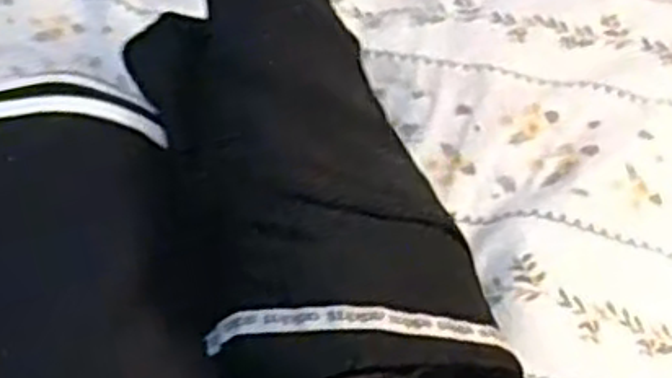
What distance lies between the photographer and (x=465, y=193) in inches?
22.08

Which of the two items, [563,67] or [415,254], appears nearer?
[415,254]

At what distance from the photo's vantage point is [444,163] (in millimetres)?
570

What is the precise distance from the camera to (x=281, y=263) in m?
0.463

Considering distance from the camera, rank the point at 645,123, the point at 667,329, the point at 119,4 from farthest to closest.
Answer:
the point at 119,4, the point at 645,123, the point at 667,329

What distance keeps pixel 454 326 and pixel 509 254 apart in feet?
0.305

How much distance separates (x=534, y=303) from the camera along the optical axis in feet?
1.668

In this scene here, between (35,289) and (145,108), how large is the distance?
4.49 inches

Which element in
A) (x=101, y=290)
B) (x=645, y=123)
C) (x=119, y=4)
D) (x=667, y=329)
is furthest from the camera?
(x=119, y=4)

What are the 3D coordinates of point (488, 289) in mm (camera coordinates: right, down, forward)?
(77, 51, 514)

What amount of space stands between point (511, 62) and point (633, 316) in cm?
17.5

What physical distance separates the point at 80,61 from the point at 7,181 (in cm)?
16.1

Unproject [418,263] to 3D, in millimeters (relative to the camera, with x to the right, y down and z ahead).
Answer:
(38, 34, 461)

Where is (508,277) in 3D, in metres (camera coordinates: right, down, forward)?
(0.088, 0.045, 0.517)

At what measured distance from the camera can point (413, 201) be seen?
497 millimetres

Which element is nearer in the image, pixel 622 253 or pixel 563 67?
pixel 622 253

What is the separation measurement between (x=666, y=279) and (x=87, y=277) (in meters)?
0.296

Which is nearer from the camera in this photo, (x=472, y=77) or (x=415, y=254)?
(x=415, y=254)

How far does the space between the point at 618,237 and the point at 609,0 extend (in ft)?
0.588

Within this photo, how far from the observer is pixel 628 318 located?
514 mm

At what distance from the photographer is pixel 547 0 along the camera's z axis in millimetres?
640

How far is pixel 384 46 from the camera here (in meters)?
0.617

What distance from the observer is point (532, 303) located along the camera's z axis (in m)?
0.509
